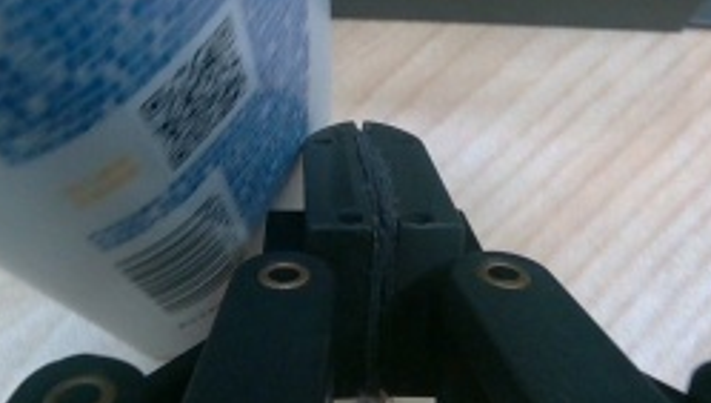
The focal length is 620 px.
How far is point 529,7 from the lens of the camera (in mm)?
143

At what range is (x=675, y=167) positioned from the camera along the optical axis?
0.440ft

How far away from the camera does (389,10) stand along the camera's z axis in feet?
0.48

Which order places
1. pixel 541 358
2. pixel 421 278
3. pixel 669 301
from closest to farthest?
1. pixel 541 358
2. pixel 421 278
3. pixel 669 301

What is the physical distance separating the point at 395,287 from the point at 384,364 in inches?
0.45

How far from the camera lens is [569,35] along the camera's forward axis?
0.15 meters

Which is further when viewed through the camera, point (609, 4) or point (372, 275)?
point (609, 4)

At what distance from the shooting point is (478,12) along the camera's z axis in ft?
0.48

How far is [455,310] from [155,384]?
3.4 cm

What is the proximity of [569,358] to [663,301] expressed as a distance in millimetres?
71

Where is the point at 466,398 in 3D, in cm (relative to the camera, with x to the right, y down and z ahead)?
(1.3, 2.3, 7.7)

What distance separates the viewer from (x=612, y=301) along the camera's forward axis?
0.12 metres

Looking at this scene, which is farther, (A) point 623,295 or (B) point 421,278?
(A) point 623,295

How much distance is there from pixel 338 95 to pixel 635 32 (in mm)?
71

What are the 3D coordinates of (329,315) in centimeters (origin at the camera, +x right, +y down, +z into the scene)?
(-0.3, 1.2, 6.8)

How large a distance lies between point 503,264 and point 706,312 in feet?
0.22

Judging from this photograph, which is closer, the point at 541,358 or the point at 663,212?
the point at 541,358

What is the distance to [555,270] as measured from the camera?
0.13 metres

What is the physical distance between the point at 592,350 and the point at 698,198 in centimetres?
8.3

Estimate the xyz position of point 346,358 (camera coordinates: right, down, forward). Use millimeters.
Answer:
(-1, 21, 86)

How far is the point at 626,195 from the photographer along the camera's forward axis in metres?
0.13

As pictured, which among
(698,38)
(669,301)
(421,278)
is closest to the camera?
(421,278)

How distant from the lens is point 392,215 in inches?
3.27
